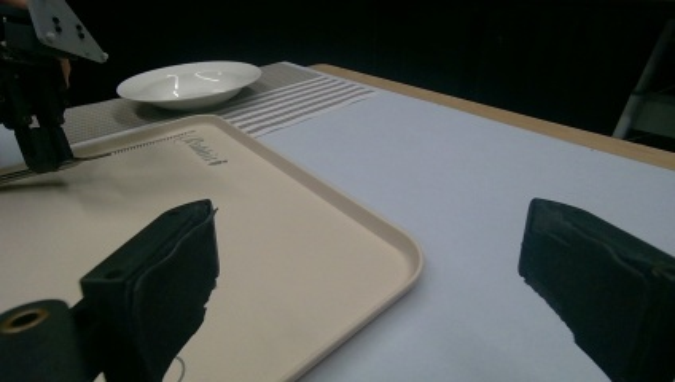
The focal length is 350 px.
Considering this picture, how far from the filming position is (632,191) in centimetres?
31.8

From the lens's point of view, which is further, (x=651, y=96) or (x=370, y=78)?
(x=651, y=96)

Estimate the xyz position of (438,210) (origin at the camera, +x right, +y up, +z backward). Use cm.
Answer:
(8.8, -1.8, -30.0)

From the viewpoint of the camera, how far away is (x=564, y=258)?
0.256 feet

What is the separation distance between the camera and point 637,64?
4.170ft

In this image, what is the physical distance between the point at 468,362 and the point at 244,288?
0.142 meters

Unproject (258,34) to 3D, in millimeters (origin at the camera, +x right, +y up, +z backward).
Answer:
(-196, 391, -863)

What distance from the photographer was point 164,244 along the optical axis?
0.067 meters

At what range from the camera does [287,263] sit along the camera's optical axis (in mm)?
247

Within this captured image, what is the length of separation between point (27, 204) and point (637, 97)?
1.785 metres

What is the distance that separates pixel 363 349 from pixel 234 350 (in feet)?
0.236

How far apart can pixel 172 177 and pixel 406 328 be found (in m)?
0.272

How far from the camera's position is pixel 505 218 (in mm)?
288

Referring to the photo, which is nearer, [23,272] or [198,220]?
[198,220]

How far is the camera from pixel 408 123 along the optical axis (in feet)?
1.503

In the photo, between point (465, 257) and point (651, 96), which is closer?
point (465, 257)

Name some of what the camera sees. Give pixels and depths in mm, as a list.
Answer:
- plate [191, 78]: 591 mm

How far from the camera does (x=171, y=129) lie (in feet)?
1.457
